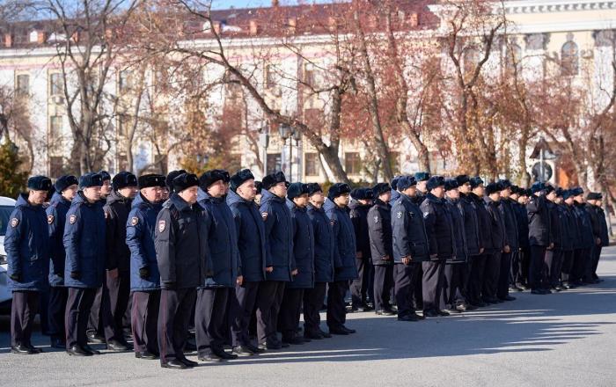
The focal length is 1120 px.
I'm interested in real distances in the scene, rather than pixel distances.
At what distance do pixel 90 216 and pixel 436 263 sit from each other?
6054mm

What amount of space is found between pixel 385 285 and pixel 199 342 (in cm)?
554

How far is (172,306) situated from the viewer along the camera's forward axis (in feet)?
38.6

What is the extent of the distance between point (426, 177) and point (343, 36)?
10416mm

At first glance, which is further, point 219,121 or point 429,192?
point 219,121

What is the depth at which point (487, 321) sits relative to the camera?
53.8 feet

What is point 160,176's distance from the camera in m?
12.6

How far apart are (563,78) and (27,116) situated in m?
31.6

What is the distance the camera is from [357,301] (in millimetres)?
18406

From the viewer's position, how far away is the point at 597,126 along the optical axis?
132 ft

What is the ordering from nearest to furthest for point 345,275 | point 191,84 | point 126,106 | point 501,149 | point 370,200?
point 345,275 → point 370,200 → point 191,84 → point 501,149 → point 126,106

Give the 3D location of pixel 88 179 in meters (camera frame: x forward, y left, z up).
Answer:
(13.31, 2.60, 0.16)

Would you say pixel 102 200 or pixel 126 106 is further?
pixel 126 106

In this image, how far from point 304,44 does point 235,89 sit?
17.4 metres

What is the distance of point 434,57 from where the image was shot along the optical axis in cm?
3147

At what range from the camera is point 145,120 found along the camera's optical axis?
40875 millimetres

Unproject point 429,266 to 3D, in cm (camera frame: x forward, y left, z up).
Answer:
(1714, -186, -112)

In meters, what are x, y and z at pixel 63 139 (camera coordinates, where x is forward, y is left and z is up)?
(57.75, 12.55, 2.78)

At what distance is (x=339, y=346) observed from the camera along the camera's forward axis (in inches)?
537

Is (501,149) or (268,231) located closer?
(268,231)

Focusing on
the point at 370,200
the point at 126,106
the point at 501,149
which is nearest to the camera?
the point at 370,200

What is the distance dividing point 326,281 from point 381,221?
2714 millimetres

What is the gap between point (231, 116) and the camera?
60.8m
